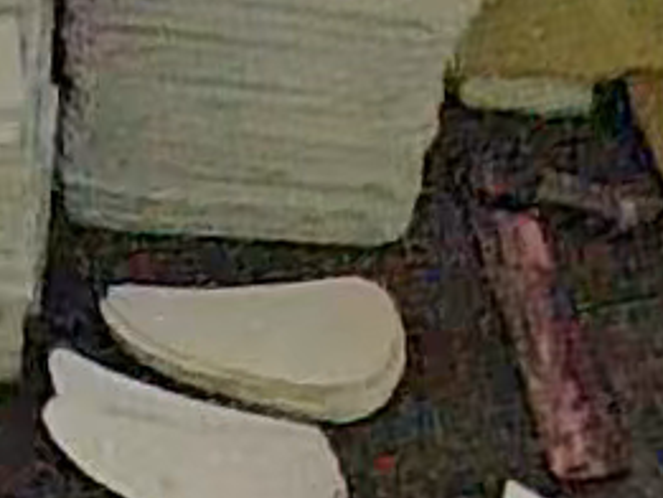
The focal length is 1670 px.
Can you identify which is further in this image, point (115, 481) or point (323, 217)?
point (323, 217)

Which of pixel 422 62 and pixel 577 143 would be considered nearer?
pixel 422 62

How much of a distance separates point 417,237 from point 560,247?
0.038 m

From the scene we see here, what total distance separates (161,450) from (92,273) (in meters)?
0.066

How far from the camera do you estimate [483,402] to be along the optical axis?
16.14 inches

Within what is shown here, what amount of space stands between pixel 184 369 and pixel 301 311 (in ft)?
0.105

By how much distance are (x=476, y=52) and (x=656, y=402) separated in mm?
110

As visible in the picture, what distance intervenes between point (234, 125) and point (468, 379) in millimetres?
85

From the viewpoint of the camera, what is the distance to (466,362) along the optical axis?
0.418 metres

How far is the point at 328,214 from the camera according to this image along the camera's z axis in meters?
0.428

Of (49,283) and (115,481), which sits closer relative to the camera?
(115,481)

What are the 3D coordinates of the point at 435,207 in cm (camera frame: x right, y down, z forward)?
(2.7, -1.1, 44.3)

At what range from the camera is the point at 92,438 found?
38.1cm

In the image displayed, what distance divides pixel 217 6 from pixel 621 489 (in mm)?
150

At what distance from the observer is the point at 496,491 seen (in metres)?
0.388

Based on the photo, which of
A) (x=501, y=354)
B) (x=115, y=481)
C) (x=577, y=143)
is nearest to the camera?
(x=115, y=481)

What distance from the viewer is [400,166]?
42.2cm

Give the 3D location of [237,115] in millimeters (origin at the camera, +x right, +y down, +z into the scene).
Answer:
(-23, -33, 410)

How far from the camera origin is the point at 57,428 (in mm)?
380

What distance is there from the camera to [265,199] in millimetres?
423

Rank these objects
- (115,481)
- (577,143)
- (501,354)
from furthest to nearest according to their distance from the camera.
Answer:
(577,143), (501,354), (115,481)

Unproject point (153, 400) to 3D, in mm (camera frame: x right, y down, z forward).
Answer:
(-41, 35, 387)

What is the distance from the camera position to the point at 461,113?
46.3 cm
